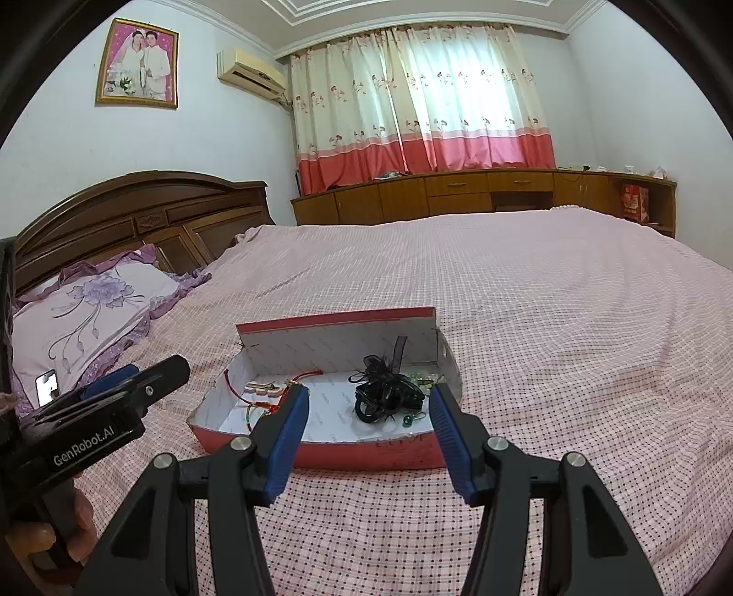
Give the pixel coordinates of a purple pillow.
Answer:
(87, 312)

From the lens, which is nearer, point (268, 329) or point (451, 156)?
point (268, 329)

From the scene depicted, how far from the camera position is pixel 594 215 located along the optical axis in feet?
2.828

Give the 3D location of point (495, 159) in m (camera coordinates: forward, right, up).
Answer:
(1.999, 1.115, 1.381)

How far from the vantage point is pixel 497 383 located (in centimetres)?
28.2

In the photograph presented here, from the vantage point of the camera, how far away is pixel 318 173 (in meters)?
2.230

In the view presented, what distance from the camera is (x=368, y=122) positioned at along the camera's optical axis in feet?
6.635

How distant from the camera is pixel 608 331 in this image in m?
0.284

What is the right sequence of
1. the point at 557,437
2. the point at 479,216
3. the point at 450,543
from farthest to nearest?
the point at 479,216
the point at 557,437
the point at 450,543

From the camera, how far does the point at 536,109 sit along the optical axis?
1609mm

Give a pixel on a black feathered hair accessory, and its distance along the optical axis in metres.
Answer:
(385,390), 0.268 metres

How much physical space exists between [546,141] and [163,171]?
2.696 meters

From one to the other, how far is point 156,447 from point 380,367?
30.2 cm

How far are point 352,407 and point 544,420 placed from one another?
20.4 centimetres

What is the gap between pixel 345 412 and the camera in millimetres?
297

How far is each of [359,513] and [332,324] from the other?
217 mm

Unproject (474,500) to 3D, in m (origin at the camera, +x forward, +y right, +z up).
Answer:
(0.063, 0.030, -0.051)

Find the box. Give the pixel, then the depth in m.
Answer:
(367, 452), 0.205 m

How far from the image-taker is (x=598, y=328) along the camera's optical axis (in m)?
0.296

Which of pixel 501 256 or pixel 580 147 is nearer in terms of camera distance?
pixel 501 256
